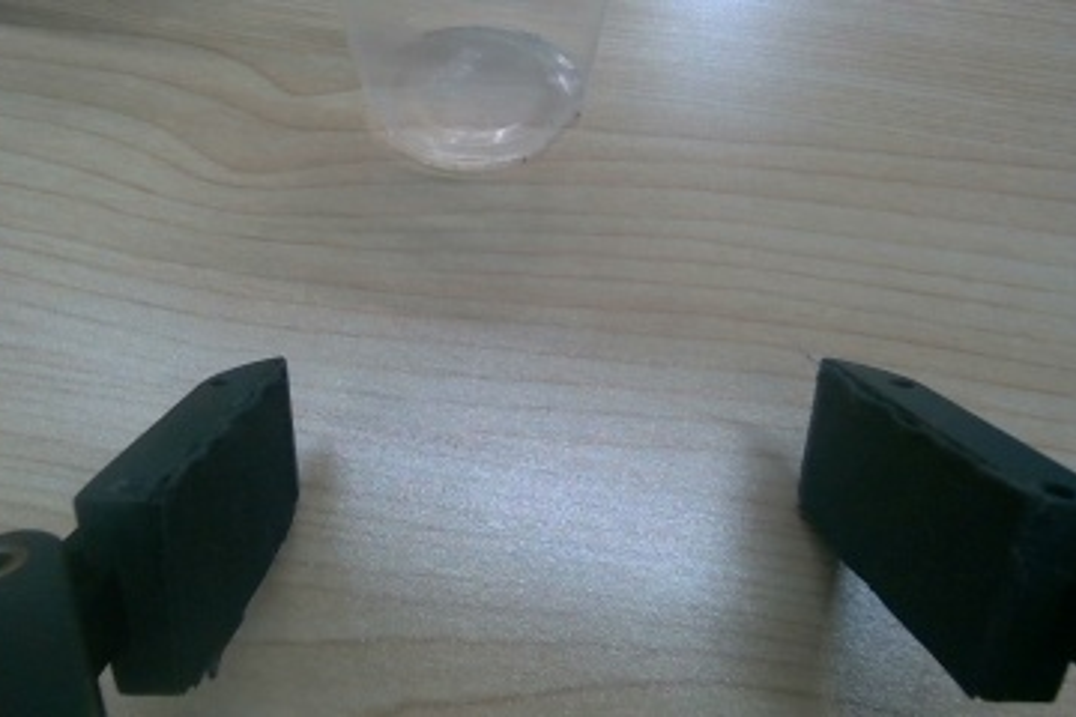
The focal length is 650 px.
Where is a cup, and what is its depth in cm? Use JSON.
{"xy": [473, 67], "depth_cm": 15.1}
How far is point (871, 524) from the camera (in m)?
0.078
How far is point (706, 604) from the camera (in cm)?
9.6
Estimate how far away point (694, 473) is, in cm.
10.6
